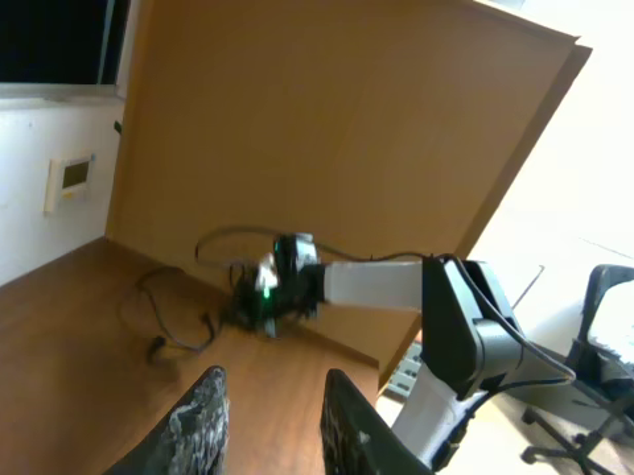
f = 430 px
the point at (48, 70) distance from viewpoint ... 79 cm.
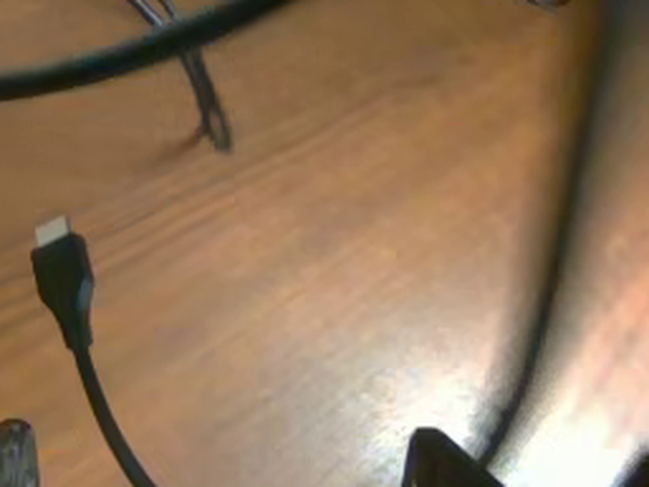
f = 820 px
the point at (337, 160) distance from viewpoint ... 57 cm.
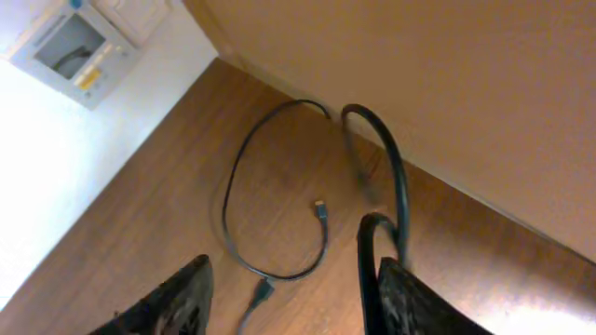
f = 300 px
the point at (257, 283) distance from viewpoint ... 47 cm.
